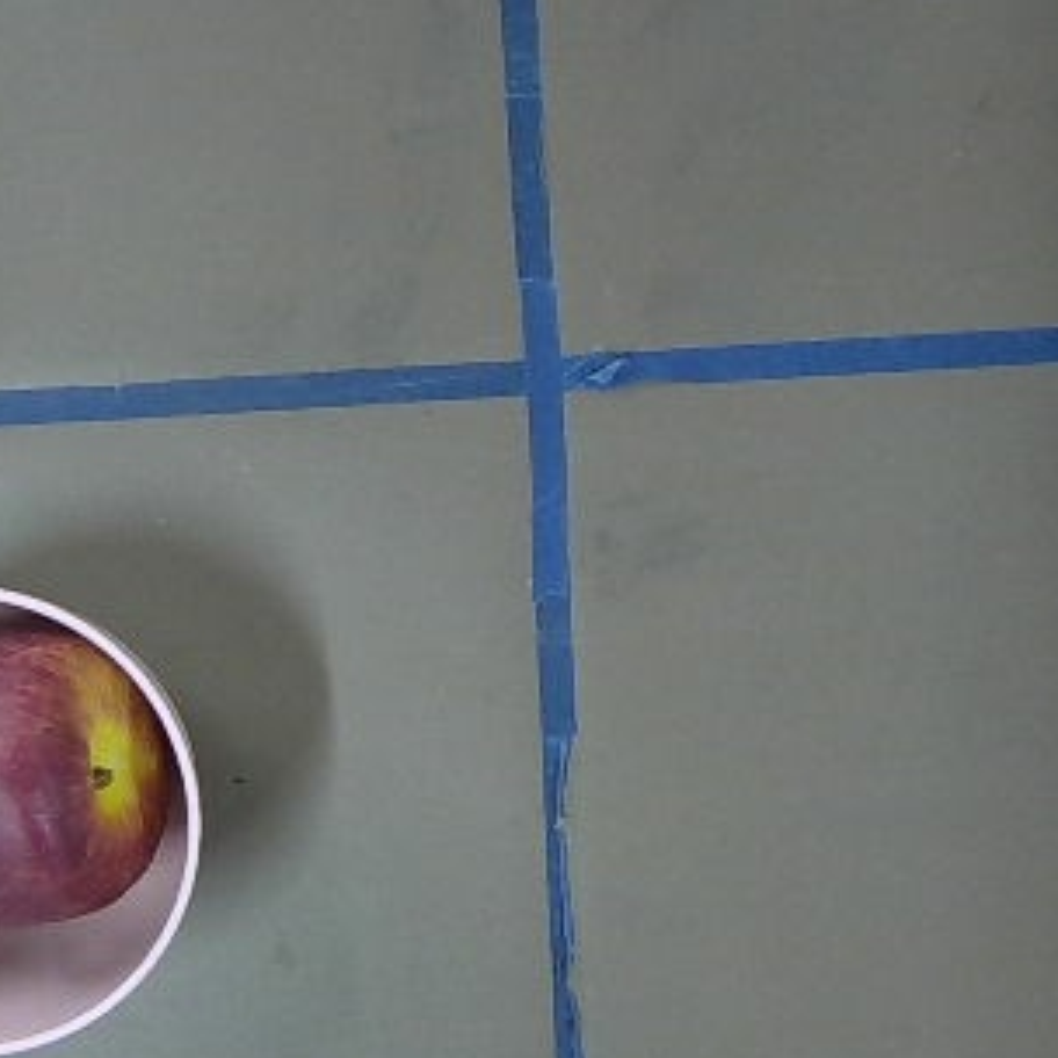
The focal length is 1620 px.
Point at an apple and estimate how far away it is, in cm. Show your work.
Location: (1, 753)
Opposite edges: (5, 628), (5, 924)
Apparent size = 924 - 628 = 296 px
Actual size: about 7.2 cm
Depth = focal length * actual size / apparent size = 1620 * 7.2 / 296 = 39.4 cm
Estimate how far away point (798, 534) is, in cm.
44.5
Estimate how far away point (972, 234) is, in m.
0.438
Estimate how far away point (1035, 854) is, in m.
0.451
